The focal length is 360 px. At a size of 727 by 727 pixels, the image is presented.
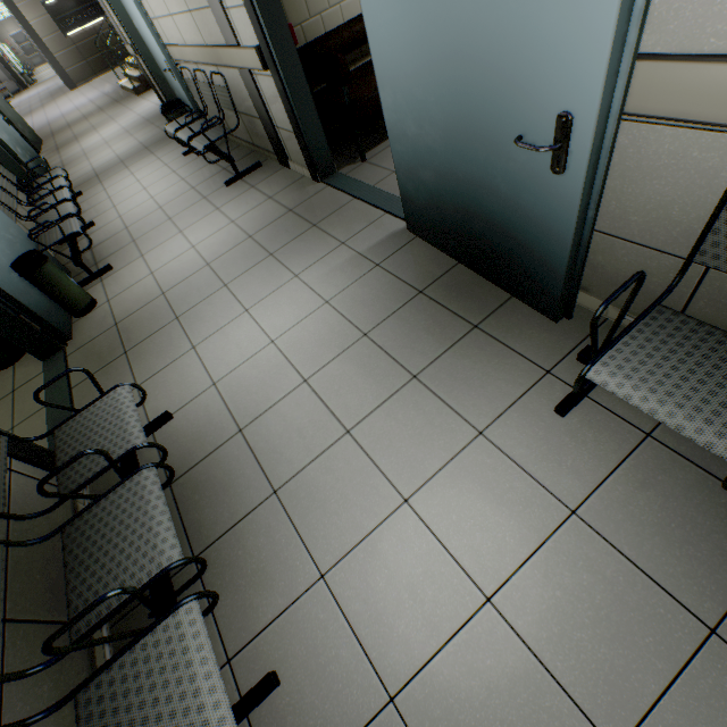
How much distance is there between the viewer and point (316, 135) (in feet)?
11.8

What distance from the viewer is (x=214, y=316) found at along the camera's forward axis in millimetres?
3033

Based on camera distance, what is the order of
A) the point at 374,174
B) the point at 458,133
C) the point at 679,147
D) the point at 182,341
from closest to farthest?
1. the point at 679,147
2. the point at 458,133
3. the point at 182,341
4. the point at 374,174

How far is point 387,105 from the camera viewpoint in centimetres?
220

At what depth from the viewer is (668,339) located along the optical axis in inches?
53.4

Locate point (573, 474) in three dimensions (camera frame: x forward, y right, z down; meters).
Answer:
(1.60, 0.92, 0.49)

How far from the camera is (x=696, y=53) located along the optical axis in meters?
1.12

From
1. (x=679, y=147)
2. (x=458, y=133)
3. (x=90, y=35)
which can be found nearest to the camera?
(x=679, y=147)

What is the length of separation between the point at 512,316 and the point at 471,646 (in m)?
1.66

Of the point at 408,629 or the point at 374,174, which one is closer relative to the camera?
the point at 408,629

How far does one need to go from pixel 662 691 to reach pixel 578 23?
2.12m

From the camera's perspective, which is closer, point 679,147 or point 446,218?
point 679,147

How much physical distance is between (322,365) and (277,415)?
16.8 inches

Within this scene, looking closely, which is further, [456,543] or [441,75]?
[441,75]

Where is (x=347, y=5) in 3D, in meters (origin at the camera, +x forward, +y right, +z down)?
(3.83, -0.17, -3.78)

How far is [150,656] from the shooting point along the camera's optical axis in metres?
1.21

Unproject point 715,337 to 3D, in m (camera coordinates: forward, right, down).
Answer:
(1.31, 1.27, -0.09)

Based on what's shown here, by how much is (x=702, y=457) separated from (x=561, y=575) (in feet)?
2.55

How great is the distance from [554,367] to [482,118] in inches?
49.6

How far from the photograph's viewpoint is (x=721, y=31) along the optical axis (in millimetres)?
1057

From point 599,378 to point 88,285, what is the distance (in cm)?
483

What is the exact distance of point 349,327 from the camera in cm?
252

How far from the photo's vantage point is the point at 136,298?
356 cm
